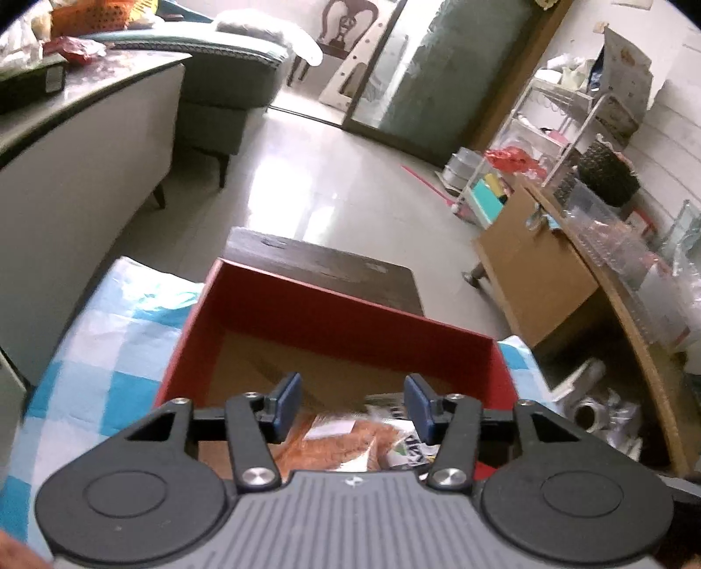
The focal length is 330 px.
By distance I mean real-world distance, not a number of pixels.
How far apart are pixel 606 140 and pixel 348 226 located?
2.746ft

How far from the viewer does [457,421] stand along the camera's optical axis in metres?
0.085

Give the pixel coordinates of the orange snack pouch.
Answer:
(332,446)

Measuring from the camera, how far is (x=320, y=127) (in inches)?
59.94

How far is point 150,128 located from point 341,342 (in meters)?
0.539

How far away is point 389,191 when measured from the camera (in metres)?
1.270

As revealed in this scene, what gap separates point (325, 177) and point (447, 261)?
0.541m

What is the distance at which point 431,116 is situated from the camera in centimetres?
161.0

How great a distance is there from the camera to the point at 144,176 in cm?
51.8

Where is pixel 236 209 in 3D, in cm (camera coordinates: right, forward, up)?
(-32.0, 82.3, 26.1)

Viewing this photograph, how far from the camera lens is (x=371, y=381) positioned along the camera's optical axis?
306 millimetres

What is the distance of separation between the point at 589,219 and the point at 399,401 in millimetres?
582

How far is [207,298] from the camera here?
218mm

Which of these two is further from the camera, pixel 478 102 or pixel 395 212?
pixel 478 102

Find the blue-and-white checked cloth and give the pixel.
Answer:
[101,342]

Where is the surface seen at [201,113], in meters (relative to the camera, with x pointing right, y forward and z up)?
(-0.378, 0.642, 0.477)

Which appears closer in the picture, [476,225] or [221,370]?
[221,370]

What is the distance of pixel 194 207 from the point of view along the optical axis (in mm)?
758

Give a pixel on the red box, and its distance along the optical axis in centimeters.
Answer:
(337,315), 28.2 centimeters

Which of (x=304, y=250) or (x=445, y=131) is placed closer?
(x=304, y=250)

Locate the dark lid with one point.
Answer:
(324, 267)
